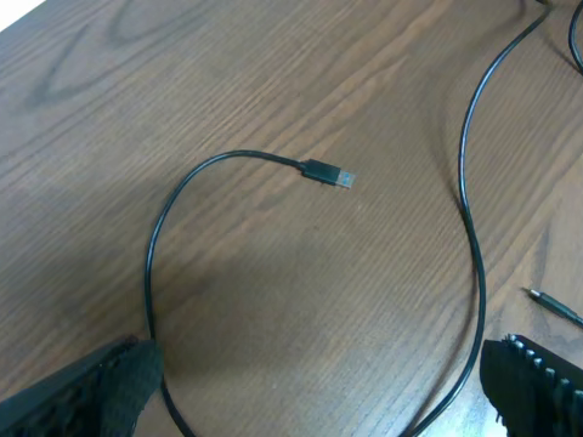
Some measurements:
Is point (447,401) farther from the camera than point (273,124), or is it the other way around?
point (273,124)
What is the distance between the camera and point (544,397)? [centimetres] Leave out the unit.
7.0
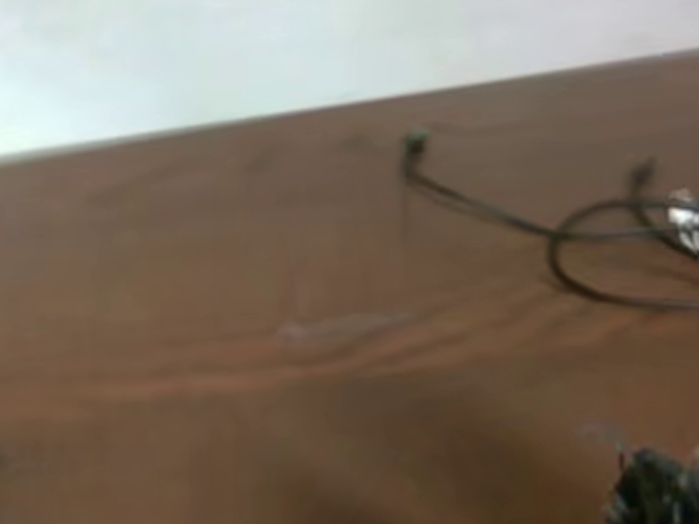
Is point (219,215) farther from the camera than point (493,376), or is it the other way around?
point (219,215)
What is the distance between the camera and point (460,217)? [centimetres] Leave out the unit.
48.7
